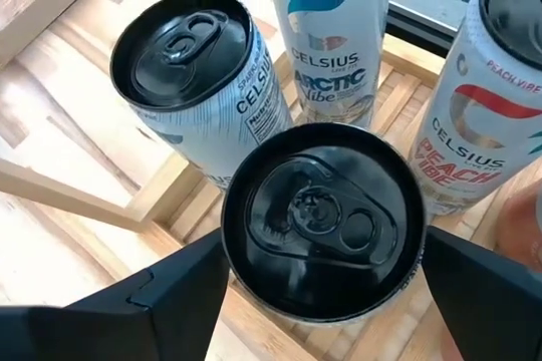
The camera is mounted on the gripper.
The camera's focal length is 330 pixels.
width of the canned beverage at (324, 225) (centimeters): 6
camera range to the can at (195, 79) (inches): 5
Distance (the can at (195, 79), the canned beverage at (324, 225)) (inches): 3
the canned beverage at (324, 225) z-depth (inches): 3
